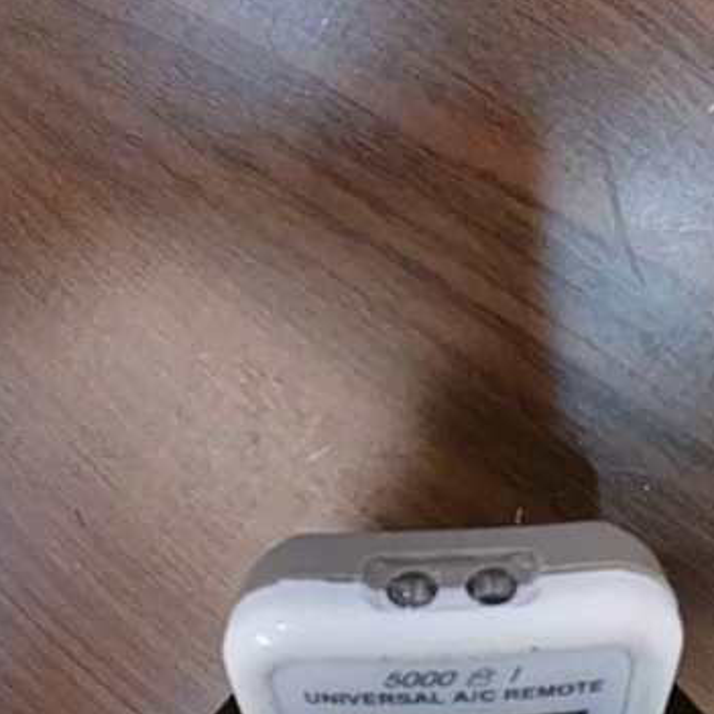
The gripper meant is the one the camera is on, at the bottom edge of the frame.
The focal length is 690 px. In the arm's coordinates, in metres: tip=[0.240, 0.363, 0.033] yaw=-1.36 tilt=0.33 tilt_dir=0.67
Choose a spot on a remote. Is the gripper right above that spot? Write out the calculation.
Remote: at (454, 688)
Going straight down, the gripper lands at: (456, 709)
Error right in the image: about 0.004 m
Error up in the image: about 0.022 m
Image right, in the arm's axes = (cos(yaw), sin(yaw)) = (cos(-1.36), sin(-1.36)) = (0.209, -0.978)
Image up, in the arm's axes = (-sin(yaw), cos(yaw)) = (0.978, 0.209)
Move = error right * image right + error up * image up = 0.004 * (0.209, -0.978) + 0.022 * (0.978, 0.209) = (0.022, 0.001) m
Goal = tip + move = (0.240, 0.363) + (0.022, 0.001) = (0.262, 0.364) m
Length of the move = sqrt(0.022^2 + 0.001^2) = 0.022 m
Lined up (within 0.02 m)? 0.022 >= 0.02, so no
